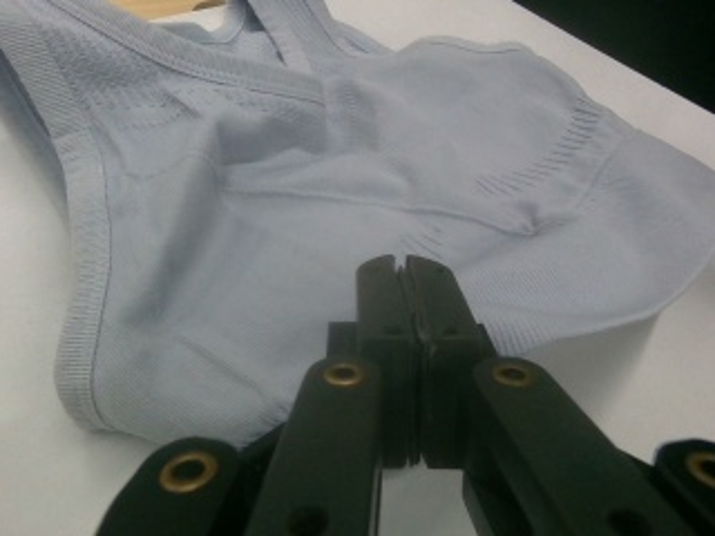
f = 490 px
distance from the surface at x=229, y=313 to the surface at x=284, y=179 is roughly 73 millimeters
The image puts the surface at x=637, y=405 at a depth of 211 millimeters.
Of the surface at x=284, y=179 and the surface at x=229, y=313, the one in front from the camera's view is the surface at x=229, y=313.
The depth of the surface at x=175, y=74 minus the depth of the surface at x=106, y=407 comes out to 84 millimeters.
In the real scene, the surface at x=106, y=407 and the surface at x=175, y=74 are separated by 152 millimeters, point to point.
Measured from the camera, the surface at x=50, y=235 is 192 millimeters away.
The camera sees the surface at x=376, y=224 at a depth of 205 millimeters.
